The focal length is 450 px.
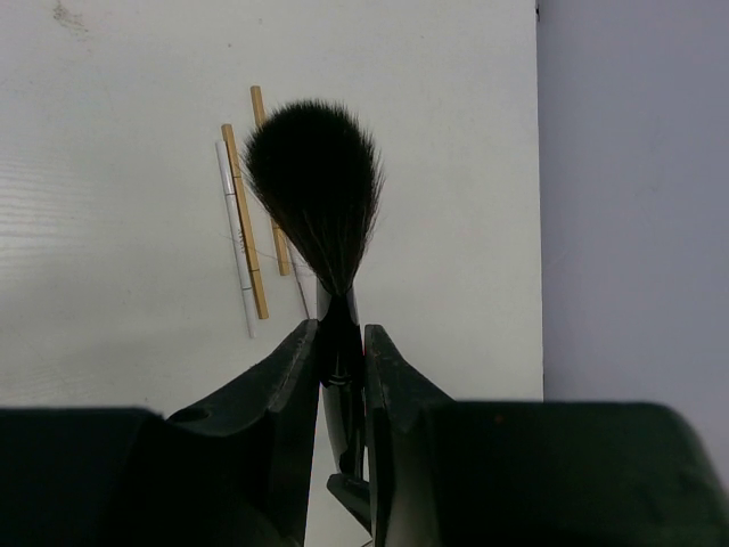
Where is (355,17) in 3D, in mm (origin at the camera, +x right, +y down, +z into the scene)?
(-4, -253, 424)

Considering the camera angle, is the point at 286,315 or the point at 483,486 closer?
the point at 483,486

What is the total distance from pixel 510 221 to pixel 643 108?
9.82 inches

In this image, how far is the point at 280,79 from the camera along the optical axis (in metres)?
0.368

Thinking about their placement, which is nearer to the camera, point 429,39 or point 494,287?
point 429,39

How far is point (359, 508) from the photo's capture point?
6.66 inches

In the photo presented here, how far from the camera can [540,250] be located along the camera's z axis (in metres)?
0.681

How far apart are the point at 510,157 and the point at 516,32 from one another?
0.183 meters

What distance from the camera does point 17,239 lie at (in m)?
0.252

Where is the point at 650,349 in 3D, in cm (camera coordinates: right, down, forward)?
(41.7, 9.8, 63.0)

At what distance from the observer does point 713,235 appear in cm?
57.3

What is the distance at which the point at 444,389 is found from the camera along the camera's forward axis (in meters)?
0.523

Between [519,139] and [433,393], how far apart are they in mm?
631

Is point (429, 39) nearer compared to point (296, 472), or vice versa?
point (296, 472)

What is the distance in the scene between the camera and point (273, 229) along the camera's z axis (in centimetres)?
36.6

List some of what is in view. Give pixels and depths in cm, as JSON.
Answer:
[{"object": "white stick", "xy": [237, 228], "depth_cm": 34.3}, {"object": "black makeup brush", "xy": [313, 188], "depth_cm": 9.2}]

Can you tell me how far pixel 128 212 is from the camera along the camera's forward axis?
0.291 m

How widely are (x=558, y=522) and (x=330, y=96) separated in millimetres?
420
